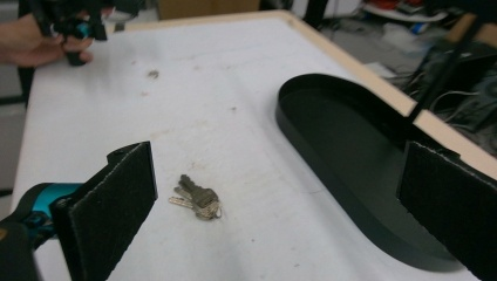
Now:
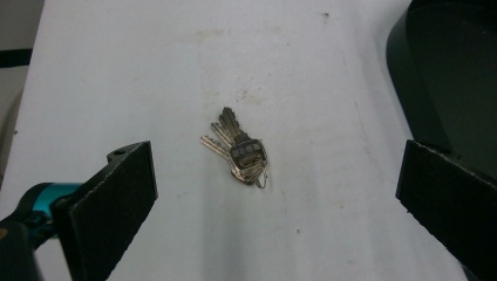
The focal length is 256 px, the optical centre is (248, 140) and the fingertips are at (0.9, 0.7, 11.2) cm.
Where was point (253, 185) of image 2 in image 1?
[213, 218]
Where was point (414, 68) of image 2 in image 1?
[291, 125]
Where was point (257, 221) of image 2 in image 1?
[222, 242]
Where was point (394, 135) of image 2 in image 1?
[295, 165]
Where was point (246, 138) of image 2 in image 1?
[201, 189]
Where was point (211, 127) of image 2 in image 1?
[175, 190]
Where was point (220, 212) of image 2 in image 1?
[195, 244]
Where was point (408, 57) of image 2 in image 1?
[286, 120]
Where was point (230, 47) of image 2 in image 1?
[175, 139]
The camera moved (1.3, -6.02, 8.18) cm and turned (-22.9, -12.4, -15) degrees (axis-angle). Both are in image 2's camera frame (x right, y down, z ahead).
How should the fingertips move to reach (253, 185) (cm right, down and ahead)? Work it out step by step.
In image 1: (213, 218)
Lens distortion: small
Corrected for the turn = (213, 218) rotated by (22.9, 12.4, 15) degrees = (264, 110)
Shift in y = 110 − 185 = -75 px
Pixels from centre = 110 − 140 = -30 px
Depth = (focal length × move down − pixels from centre × move ahead) ÷ shift = (256 × (-6.02) − (-30) × 8.18) ÷ (-75) = (-1541.12 − (-245.4)) ÷ (-75) = -1295.72 ÷ (-75) = 17.3 cm
Right of the camera = (x − centre x) × depth ÷ focal length = (253 − 248) × 17.3 ÷ 256 = 0.3 cm
Down from the camera = (y − centre y) × depth ÷ focal length = (185 − 140) × 17.3 ÷ 256 = 3.0 cm
Offset = (right, down, depth) − fingertips = (0.3, 3.0, 17.3) − (0.9, 0.7, 11.2) = (-0.6, 2.3, 6.1) cm
Between the fingers? no
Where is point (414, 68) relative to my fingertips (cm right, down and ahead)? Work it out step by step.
In image 1: (291, 125)
Lens distortion: small
Corrected for the turn = (291, 125) rotated by (22.9, 12.4, 15) degrees = (377, 32)
Shift in x = 377 − 414 = -37 px
Pixels from centre = 377 − 248 = 129 px
Depth = (focal length × move right − pixels from centre × move ahead) ÷ shift = (256 × 1.3 − 129 × 8.18) ÷ (-37) = (332.8 − 1055.22) ÷ (-37) = -722.42 ÷ (-37) = 19.5 cm
Right of the camera ≈ 12.8 cm
Down from the camera ≈ -5.6 cm
Offset = (right, down, depth) − fingertips = (12.8, -5.6, 19.5) − (0.9, 0.7, 11.2) = (11.9, -6.3, 8.3) cm
Between the fingers? no
